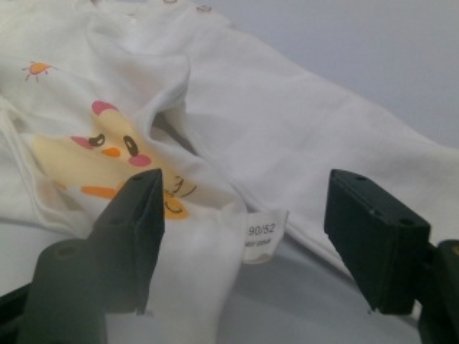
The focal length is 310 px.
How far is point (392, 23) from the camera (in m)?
0.23
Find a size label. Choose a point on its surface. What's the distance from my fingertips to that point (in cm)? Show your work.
Where the fingertips would meet: at (242, 189), depth ≈ 11.2 cm
Size label: at (260, 237), depth ≈ 12.7 cm
Ahead = object depth − fingertip depth = 12.7 − 11.2 = 1.5 cm
Right of the fingertips ≈ 0.9 cm
Down from the fingertips ≈ 2.0 cm
Distance = √(ahead² + right² + down²) = √(1.5² + 0.9² + 2.0²) = 2.7 cm
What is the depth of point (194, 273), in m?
0.12
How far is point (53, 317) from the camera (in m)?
0.05
